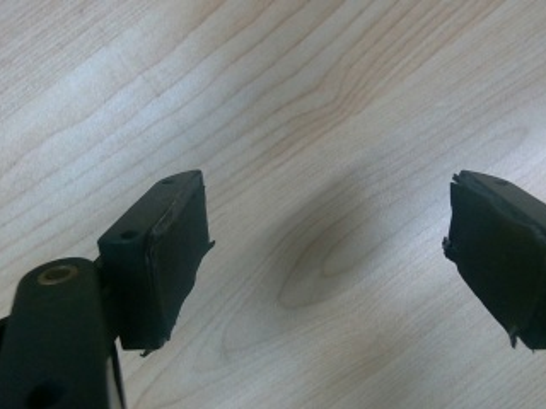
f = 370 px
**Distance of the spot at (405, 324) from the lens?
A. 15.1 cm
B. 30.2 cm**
A

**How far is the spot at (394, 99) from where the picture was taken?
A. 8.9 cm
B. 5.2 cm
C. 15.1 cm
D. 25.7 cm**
C

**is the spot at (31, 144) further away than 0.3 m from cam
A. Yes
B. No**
B

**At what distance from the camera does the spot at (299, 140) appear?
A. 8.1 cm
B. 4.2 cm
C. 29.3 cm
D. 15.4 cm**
D

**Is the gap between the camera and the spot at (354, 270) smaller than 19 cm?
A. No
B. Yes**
B

